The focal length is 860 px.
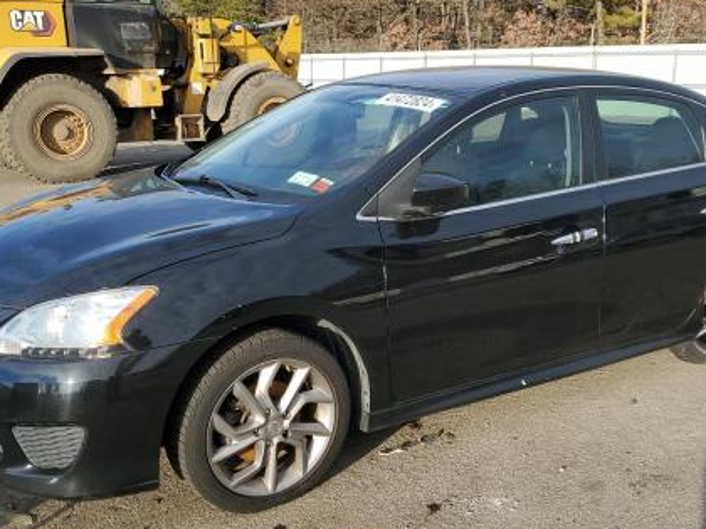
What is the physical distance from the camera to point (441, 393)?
3586 millimetres

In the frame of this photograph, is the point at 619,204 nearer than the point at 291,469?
No

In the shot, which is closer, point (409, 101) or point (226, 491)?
point (226, 491)

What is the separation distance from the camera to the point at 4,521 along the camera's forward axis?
10.6 feet

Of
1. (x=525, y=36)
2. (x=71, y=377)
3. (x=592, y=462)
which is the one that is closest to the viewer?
(x=71, y=377)

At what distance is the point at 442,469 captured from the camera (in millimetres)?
3575

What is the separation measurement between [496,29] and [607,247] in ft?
141

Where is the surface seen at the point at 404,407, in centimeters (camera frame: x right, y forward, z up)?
(21, 350, -59)

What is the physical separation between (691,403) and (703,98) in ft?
5.31

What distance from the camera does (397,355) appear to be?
342 centimetres

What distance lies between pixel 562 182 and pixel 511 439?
3.89 ft

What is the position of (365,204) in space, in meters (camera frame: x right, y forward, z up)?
(0.05, 3.37, 0.23)

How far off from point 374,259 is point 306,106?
140 centimetres

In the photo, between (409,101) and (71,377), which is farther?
(409,101)

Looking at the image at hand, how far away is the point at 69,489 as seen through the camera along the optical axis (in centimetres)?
294

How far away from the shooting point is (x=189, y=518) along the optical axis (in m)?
3.25

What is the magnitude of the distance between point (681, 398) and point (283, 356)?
2.24 meters

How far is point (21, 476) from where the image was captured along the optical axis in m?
2.96

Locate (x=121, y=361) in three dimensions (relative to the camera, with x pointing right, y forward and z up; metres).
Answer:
(-0.76, 2.89, -0.32)

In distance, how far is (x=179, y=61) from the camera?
12.5 m

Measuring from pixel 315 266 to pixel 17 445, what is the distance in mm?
1183

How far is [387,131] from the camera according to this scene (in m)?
3.72

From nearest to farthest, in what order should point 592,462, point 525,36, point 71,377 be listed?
1. point 71,377
2. point 592,462
3. point 525,36
